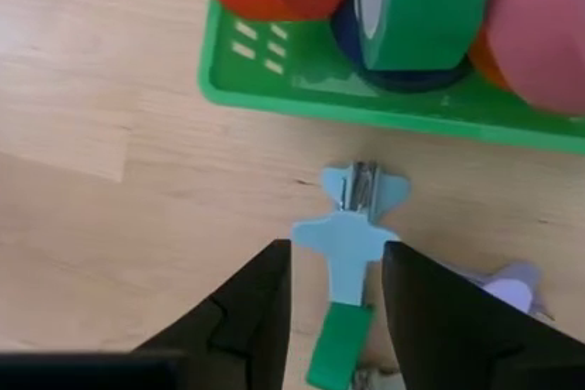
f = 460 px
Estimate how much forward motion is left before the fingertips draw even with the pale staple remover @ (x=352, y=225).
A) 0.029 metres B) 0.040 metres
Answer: B
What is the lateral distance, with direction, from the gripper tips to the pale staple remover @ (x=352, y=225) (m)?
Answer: 0.007 metres to the right
